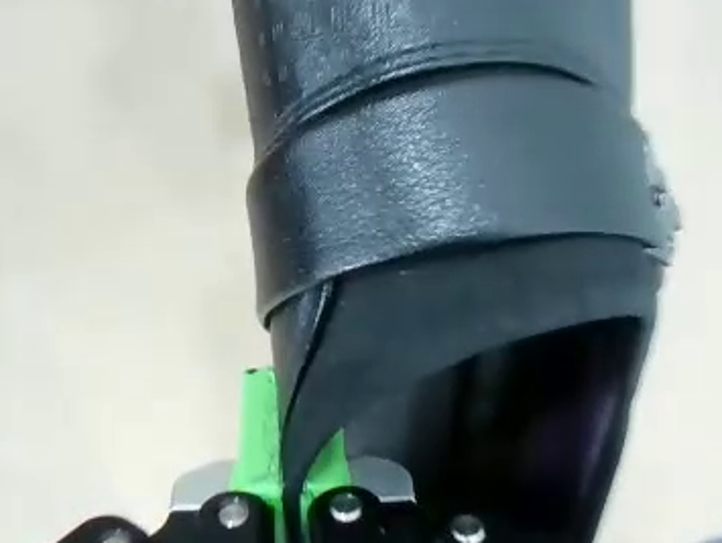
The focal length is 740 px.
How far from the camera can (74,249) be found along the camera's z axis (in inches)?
13.54

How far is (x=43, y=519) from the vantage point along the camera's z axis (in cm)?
42.0

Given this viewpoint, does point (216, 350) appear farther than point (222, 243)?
Yes

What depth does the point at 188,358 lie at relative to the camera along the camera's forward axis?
1.211ft

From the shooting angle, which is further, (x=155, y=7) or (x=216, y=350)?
(x=216, y=350)

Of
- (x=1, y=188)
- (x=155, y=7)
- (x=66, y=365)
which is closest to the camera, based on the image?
(x=155, y=7)

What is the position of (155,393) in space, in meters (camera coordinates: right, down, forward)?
(-0.109, 0.066, 0.379)

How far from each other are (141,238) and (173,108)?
0.219 feet

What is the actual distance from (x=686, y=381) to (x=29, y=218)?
35.6cm

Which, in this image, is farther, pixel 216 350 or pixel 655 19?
pixel 216 350

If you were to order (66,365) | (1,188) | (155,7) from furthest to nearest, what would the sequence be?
1. (66,365)
2. (1,188)
3. (155,7)

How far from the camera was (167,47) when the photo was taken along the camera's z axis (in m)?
0.305

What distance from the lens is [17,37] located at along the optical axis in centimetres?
30.0

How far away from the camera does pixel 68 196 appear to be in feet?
1.091

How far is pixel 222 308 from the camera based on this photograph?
0.356m

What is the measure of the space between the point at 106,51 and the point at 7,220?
0.103 m

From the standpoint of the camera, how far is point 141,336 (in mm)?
364

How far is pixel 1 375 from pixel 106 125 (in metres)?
0.162

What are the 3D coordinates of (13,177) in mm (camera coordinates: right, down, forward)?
(-168, -45, 328)

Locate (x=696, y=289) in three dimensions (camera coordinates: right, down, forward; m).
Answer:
(0.174, 0.010, 0.354)

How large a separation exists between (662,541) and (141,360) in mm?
339

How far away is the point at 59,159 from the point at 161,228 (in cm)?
6.0

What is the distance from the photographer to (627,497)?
409mm
